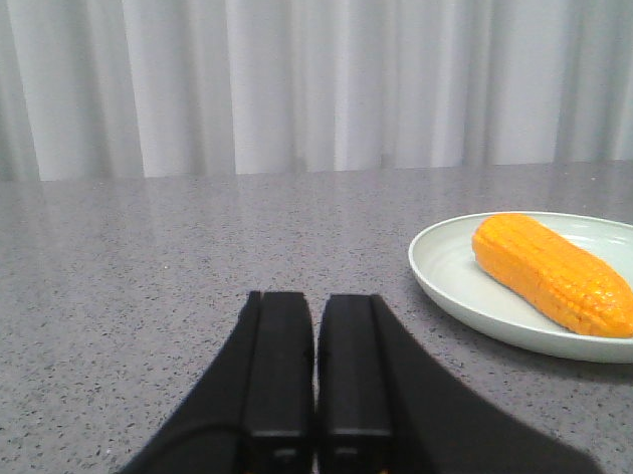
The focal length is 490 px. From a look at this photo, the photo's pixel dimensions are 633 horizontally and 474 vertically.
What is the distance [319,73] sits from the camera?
2.234ft

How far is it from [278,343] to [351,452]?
0.024 metres

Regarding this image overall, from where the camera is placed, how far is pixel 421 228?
1.562 ft

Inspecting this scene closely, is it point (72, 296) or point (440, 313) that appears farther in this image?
point (72, 296)

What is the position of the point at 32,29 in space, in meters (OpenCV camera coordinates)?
(-0.373, -0.273, 0.642)

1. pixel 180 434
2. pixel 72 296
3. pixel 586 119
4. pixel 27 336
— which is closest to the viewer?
pixel 180 434

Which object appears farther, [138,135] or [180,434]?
[138,135]

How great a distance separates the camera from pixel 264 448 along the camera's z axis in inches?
2.88

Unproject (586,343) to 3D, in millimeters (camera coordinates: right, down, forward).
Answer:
(132, 52, 245)

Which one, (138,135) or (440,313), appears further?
(138,135)

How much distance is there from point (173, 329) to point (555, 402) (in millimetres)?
223

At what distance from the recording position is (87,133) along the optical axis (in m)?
0.710

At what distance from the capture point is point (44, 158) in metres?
0.706

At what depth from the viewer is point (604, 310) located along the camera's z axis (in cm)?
26.7

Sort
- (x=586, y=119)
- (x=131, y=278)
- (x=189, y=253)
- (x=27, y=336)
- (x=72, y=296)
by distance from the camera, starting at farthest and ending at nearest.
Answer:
1. (x=586, y=119)
2. (x=189, y=253)
3. (x=131, y=278)
4. (x=72, y=296)
5. (x=27, y=336)

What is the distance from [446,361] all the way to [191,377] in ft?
0.462

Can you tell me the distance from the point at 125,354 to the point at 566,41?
2.162 ft

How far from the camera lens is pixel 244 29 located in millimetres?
645

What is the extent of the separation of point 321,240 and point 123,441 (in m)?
0.262

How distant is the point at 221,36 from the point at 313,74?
134 mm

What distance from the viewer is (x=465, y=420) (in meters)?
0.069

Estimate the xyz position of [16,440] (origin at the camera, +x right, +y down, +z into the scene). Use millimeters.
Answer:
(-140, 95, 236)

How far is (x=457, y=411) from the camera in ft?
0.234
